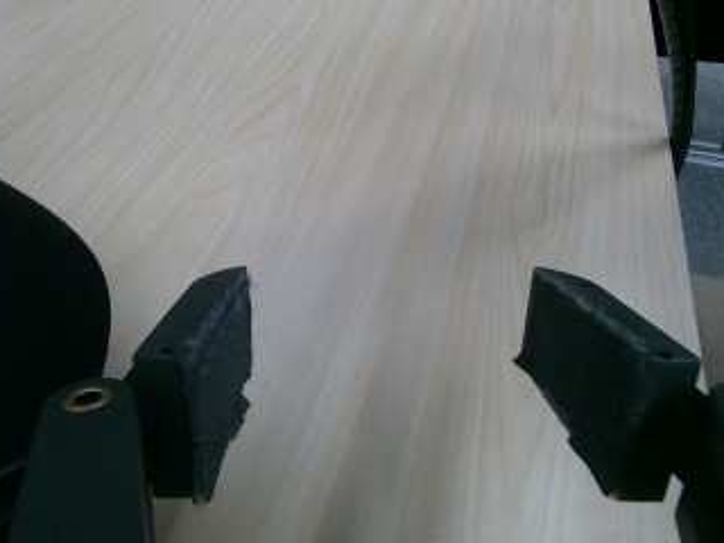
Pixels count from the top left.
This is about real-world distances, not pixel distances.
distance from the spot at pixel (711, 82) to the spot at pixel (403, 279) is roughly 1.72 m
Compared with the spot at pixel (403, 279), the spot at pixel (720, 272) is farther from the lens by 0.83 m.
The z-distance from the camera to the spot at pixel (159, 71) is 0.36 m.
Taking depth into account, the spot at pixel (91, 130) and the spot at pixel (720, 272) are 1.21 m apart.
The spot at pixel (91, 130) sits 0.31 m from the camera.
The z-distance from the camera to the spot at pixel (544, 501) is 0.18 m.
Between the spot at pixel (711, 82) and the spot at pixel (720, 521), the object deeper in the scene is the spot at pixel (711, 82).
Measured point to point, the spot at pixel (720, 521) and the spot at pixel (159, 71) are 0.39 m apart.
